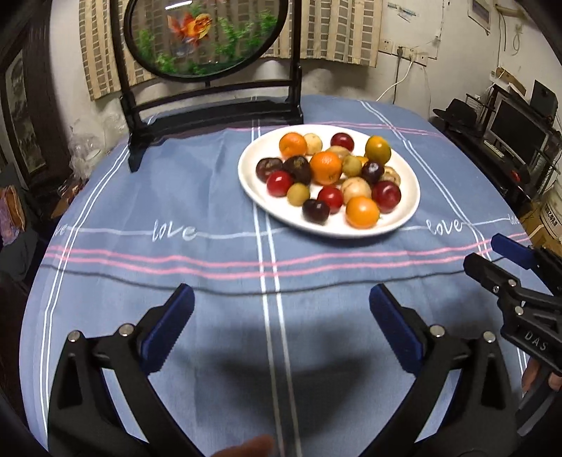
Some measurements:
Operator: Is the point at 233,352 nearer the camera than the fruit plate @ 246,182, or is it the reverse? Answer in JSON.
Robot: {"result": "point at 233,352"}
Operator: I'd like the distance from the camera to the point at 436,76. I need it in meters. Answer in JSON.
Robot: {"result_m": 0.799}
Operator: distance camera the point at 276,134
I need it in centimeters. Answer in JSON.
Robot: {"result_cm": 34.3}
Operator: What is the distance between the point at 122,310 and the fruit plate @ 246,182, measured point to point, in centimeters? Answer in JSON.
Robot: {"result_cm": 20.5}
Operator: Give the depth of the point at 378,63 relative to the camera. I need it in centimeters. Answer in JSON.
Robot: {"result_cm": 79.9}
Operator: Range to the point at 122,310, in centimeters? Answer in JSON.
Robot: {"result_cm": 16.8}
